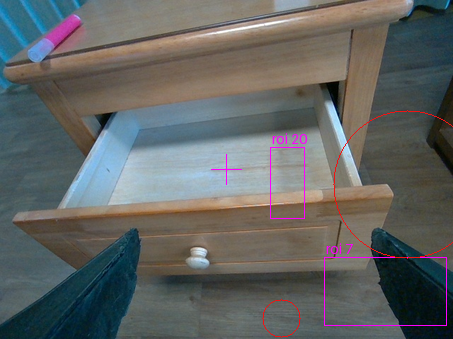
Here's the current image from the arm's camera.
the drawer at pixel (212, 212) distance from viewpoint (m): 0.255
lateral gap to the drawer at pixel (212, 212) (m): 0.022 to the left
